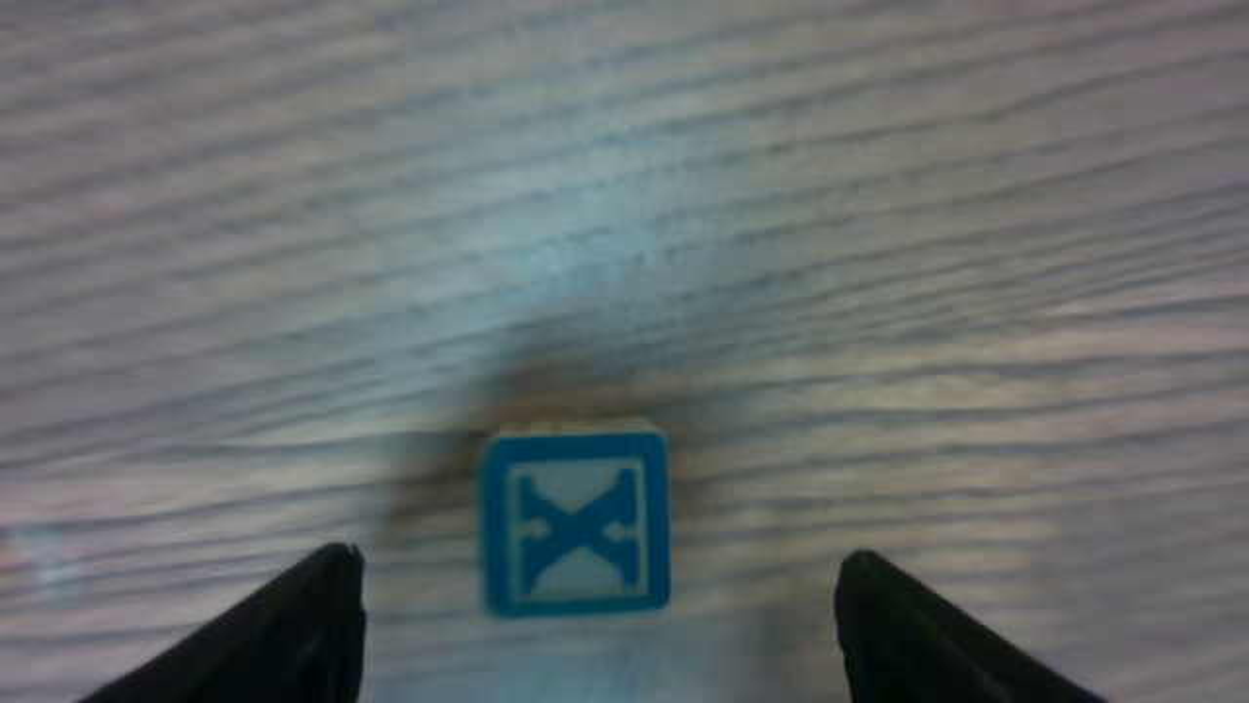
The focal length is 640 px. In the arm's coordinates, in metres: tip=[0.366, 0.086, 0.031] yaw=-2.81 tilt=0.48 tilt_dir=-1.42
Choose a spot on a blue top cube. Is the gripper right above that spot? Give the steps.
Blue top cube: at (574, 479)
Spot straight below the gripper: (613, 566)
Offset right in the picture ~ -0.007 m
Offset up in the picture ~ 0.014 m
Picture right, in the arm's axes = (cos(yaw), sin(yaw)) = (cos(-2.81), sin(-2.81)) = (-0.946, -0.326)
Picture up, in the arm's axes = (-sin(yaw), cos(yaw)) = (0.326, -0.946)
Move = offset right * picture right + offset up * picture up = -0.007 * (-0.946, -0.326) + 0.014 * (0.326, -0.946) = (0.011, -0.011) m
Goal = tip + move = (0.366, 0.086) + (0.011, -0.011) = (0.377, 0.075) m
Distance to move = sqrt(0.011**2 + (-0.011)**2) = 0.016 m
Lined up (within 0.02 m)? 0.016 < 0.02, so yes
